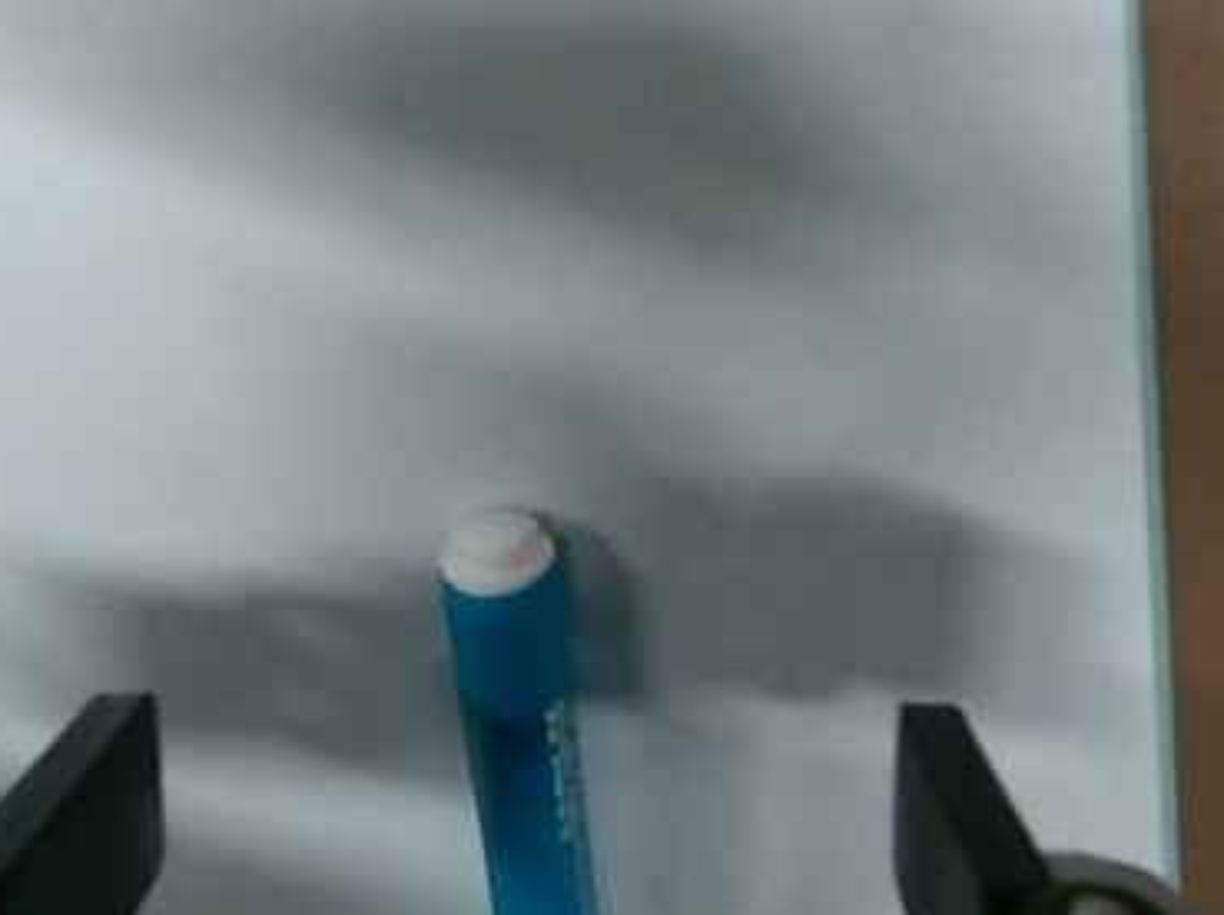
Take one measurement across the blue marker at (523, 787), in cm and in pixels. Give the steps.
True size ≈ 1.4 cm
Edges: (476, 792), (582, 782)
Size in pixels = √((582 − 476)² + (792 − 782)²) = 106 px
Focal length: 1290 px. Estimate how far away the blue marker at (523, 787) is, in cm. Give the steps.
Distance = focal length × true size ÷ size in pixels = 1290 × 1.4 ÷ 106 = 17.0 cm
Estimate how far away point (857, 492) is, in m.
0.17
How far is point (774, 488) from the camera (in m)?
0.17
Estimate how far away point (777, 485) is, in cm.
17.4
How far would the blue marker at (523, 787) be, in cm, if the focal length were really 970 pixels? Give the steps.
Distance = focal length × true size ÷ size in pixels = 970 × 1.4 ÷ 106 = 12.8 cm
